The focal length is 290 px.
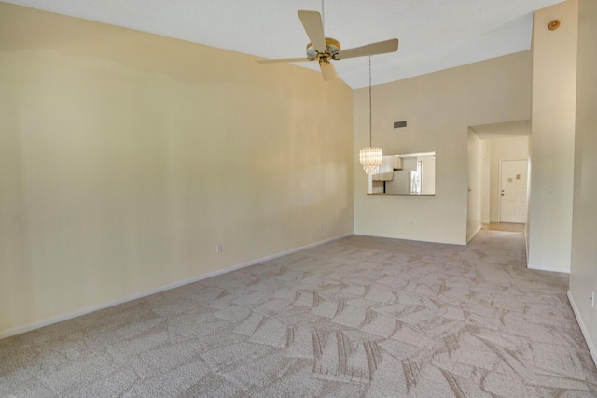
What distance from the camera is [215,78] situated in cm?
410

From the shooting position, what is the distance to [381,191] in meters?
7.06

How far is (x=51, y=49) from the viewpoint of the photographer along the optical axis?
278 cm

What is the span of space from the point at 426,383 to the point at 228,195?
10.9 ft

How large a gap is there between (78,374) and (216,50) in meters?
3.93

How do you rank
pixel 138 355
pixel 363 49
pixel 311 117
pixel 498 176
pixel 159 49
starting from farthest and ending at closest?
pixel 498 176 > pixel 311 117 > pixel 159 49 > pixel 363 49 > pixel 138 355

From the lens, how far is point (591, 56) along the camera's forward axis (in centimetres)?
236

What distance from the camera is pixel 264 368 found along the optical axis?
6.72 feet

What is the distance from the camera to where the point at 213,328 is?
2650 millimetres

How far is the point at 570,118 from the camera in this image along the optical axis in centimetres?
388

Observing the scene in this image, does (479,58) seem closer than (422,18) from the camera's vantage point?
No

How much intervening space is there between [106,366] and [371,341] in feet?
6.63

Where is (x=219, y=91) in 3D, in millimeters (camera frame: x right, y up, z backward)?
(-1131, 1545, -4152)

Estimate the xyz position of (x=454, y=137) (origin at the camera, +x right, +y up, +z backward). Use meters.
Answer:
(3.12, 1.22, -5.79)

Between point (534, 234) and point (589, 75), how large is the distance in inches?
100.0

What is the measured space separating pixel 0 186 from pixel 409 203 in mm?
6413

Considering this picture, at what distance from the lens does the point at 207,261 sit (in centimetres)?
411

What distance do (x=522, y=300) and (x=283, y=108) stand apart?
14.1 ft

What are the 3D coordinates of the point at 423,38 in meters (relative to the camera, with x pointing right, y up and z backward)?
(1.95, 2.48, -4.49)

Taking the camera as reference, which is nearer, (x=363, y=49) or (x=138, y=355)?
(x=138, y=355)

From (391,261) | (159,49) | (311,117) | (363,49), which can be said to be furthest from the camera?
(311,117)

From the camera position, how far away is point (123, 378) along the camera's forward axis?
1982 millimetres

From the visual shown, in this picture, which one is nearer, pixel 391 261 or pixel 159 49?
pixel 159 49
